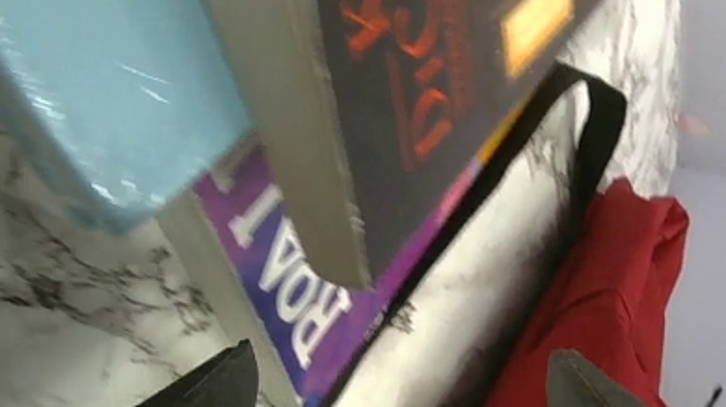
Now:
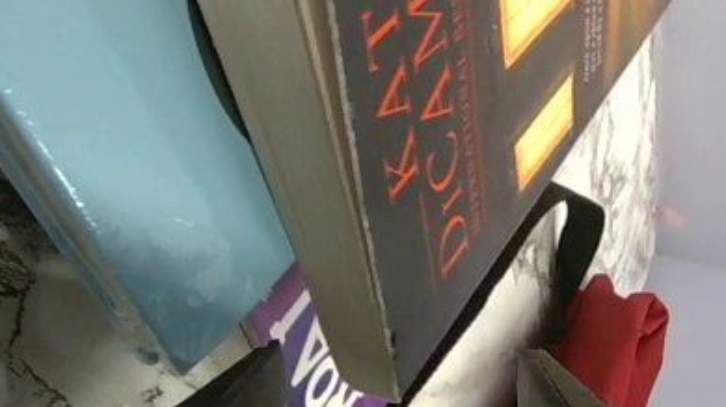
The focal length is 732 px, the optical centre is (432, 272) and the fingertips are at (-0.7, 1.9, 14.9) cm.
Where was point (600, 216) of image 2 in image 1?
[622, 107]
